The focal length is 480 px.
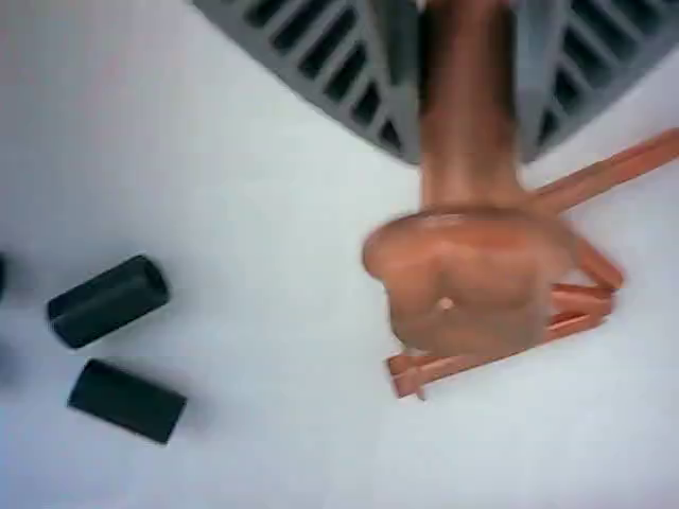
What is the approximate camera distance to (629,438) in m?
0.28

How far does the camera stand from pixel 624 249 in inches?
12.25

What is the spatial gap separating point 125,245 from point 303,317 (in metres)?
0.12

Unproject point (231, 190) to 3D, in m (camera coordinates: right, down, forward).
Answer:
(-0.072, -0.043, 0.321)

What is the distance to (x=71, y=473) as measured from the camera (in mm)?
290

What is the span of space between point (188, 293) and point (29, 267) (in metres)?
0.10

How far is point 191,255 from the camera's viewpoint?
32.0cm

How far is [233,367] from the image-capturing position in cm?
30.5

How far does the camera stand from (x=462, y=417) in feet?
0.94

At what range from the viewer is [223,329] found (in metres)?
0.31

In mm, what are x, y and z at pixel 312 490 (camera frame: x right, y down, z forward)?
(-16, 138, 281)

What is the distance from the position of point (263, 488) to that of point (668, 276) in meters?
0.28

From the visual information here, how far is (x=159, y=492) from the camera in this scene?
0.937 feet

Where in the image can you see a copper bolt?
(466, 281)

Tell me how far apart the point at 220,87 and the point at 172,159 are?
61 mm
